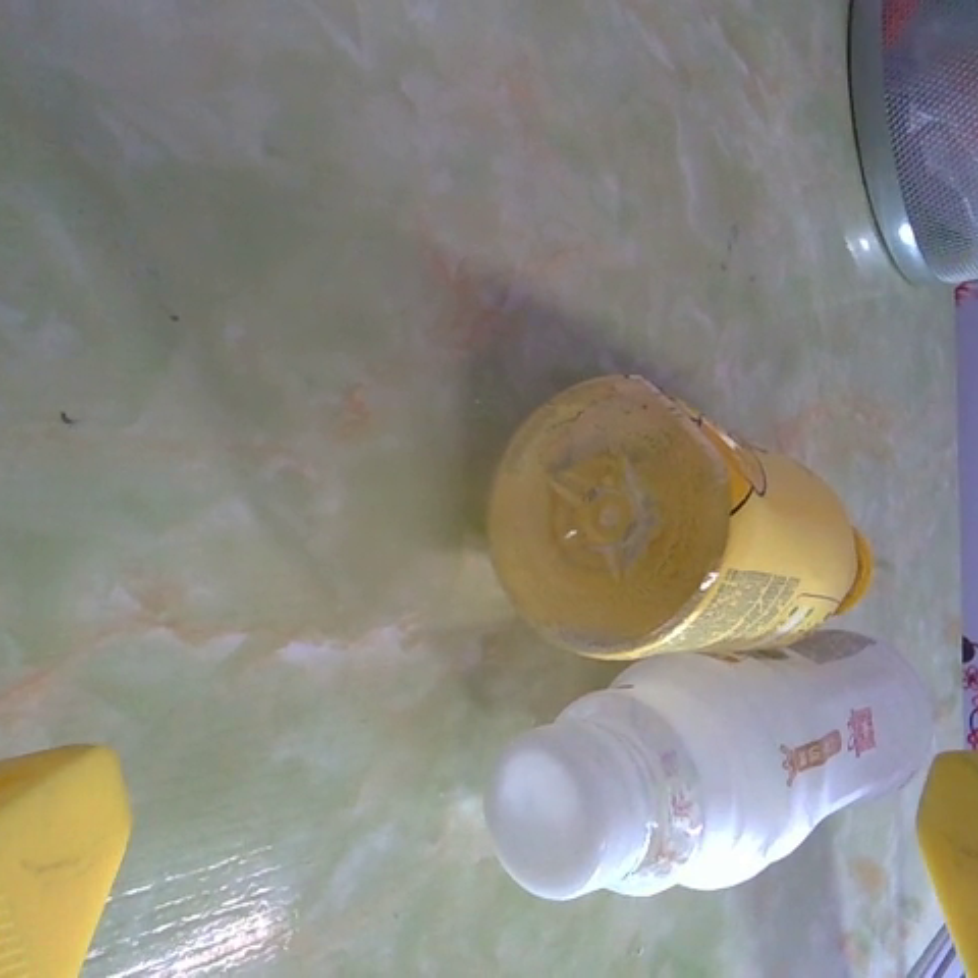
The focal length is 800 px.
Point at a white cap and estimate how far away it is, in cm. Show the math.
Pixel: (567, 809)
Endpoints: (543, 729), (596, 889)
Size in pixels = √((596 − 543)² + (889 − 729)²) = 169 px
Actual size ≈ 3.8 cm
Depth = focal length × actual size ÷ size in pixels = 800 × 3.8 ÷ 169 = 18.0 cm
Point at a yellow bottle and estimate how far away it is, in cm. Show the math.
Pixel: (648, 534)
Endpoints: (610, 657), (730, 438)
Size in pixels = √((730 − 610)² + (657 − 438)²) = 250 px
Actual size ≈ 5.6 cm
Depth = focal length × actual size ÷ size in pixels = 800 × 5.6 ÷ 250 = 17.9 cm
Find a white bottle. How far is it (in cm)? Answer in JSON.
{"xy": [685, 775], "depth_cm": 19.8}
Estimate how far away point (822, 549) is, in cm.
22.6
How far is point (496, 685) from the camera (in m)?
0.23
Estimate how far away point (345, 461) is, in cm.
19.3
